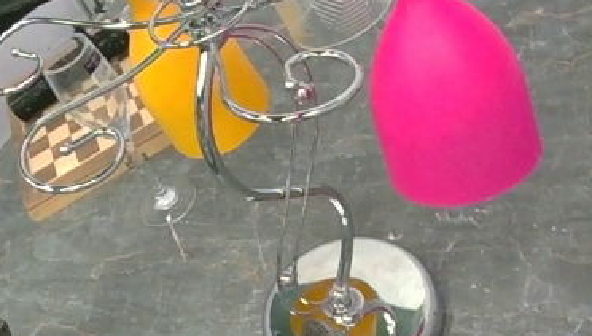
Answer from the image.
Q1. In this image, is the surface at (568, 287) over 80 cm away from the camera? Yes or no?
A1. No.

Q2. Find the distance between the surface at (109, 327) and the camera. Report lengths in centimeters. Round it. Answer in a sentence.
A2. In camera coordinates, the surface at (109, 327) has a depth of 65 cm.

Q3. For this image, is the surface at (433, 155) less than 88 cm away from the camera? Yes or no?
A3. Yes.

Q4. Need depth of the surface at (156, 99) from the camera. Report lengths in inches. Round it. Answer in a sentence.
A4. Measured from the camera, the surface at (156, 99) is 18 in away.

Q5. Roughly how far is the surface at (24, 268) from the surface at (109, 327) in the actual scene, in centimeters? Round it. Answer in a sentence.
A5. The surface at (24, 268) and the surface at (109, 327) are 16 cm apart.

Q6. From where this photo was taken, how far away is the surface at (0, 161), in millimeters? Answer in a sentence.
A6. The estimated depth of the surface at (0, 161) from the camera is 901 mm.

